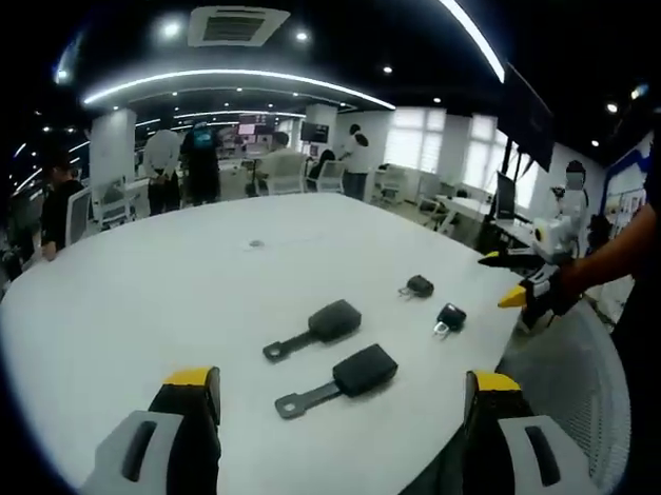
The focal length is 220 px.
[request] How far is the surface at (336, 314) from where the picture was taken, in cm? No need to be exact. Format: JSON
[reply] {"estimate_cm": 33}
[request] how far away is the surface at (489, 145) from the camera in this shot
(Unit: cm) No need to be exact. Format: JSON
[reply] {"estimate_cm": 336}
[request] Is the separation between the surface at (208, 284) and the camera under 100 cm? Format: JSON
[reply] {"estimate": true}
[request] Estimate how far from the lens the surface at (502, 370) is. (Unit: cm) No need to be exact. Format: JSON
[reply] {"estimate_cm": 25}
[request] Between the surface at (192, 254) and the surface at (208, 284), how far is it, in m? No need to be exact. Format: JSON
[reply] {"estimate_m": 0.17}
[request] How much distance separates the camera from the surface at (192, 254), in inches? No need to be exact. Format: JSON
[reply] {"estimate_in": 21}
